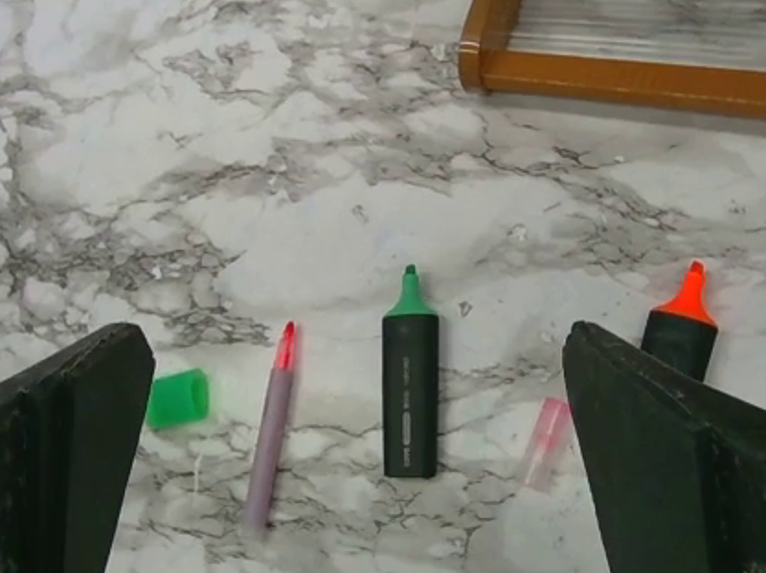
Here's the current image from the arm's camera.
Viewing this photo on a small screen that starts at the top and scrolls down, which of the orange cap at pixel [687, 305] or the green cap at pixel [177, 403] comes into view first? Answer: the orange cap
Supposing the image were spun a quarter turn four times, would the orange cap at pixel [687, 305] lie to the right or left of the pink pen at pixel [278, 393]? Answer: right
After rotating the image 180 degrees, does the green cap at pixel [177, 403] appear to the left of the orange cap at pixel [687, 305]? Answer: no
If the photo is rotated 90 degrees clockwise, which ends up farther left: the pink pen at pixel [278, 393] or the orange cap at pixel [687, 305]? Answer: the pink pen
